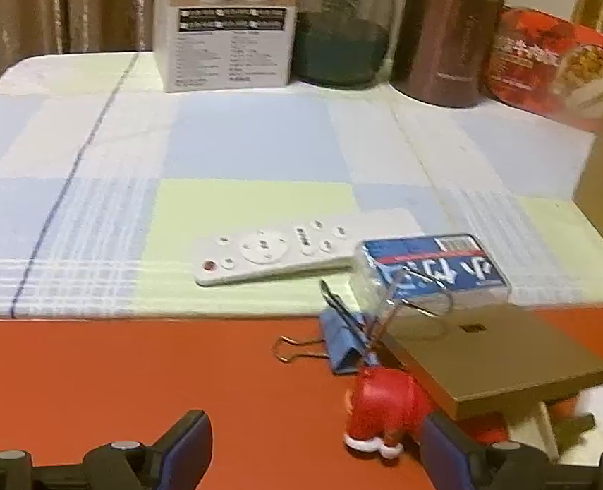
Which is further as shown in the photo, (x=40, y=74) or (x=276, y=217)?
(x=40, y=74)

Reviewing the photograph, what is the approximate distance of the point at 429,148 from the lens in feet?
1.569

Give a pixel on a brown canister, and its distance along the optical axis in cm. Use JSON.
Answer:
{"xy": [456, 29], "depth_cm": 52.3}

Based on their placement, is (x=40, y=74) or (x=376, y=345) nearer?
(x=376, y=345)

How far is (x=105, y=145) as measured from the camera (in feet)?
1.375

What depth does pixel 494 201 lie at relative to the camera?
41.9 centimetres

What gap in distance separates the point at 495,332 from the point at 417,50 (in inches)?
15.97

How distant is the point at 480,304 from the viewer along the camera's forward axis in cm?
28.1

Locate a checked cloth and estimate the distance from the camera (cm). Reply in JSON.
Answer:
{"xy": [220, 156], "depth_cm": 42.1}

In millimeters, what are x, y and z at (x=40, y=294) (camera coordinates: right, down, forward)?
(-153, 26, 280)

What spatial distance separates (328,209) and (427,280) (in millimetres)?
119

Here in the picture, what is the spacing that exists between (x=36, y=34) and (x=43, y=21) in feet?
0.171

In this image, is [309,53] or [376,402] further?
[309,53]

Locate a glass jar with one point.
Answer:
(345, 18)

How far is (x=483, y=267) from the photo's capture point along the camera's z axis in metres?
0.296

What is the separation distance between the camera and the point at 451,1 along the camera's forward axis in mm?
508

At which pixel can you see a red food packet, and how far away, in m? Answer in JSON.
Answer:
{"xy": [558, 57], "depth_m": 0.570}

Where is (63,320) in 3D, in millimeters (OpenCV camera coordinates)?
(-133, 40, 271)

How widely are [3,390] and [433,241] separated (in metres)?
0.255

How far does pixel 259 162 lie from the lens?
1.382 feet

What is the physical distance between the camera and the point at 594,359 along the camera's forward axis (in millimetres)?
214
